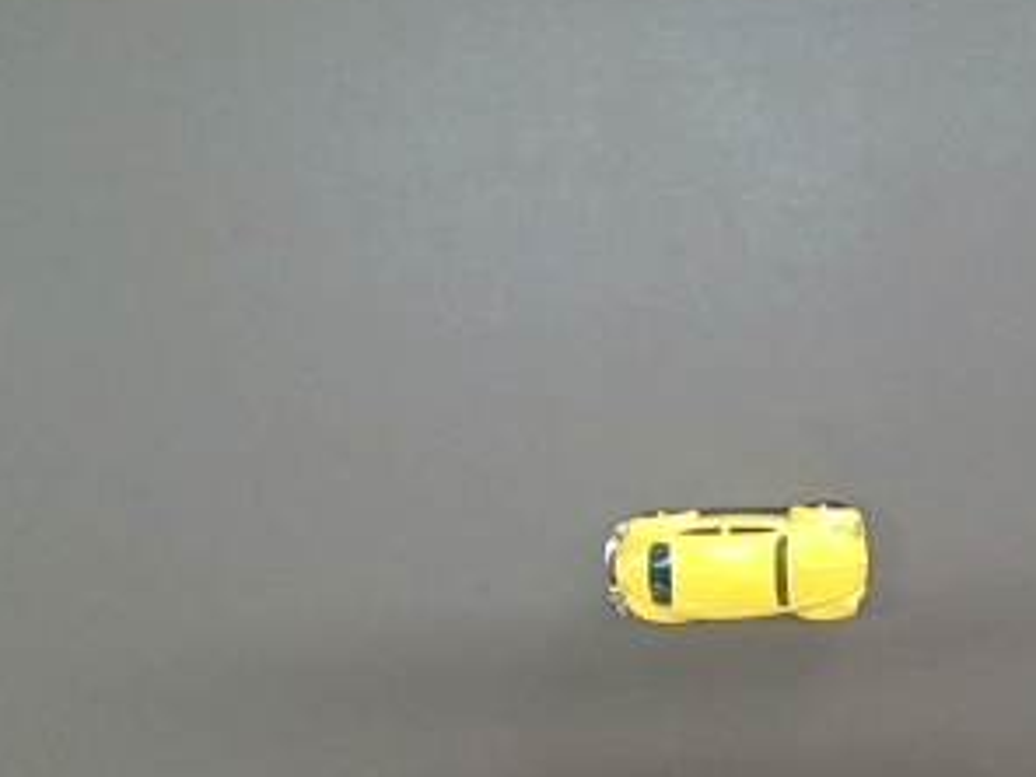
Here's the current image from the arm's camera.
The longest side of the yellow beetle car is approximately 10.9 centimeters.
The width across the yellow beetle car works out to 4.4 centimeters.
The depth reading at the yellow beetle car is 55.6 centimeters.
